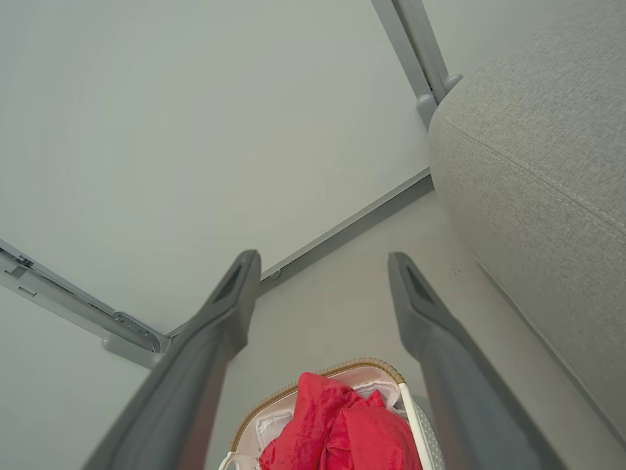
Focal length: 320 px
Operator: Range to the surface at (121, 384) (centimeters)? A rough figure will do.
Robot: 79 cm.
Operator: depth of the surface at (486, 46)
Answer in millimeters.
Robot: 673 mm.
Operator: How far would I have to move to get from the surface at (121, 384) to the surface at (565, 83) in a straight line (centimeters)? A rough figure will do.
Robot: 103 cm.
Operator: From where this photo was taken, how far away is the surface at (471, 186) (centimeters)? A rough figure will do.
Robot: 36 cm.
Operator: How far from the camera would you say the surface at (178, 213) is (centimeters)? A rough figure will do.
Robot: 79 cm.
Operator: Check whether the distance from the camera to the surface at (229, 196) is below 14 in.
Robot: No.
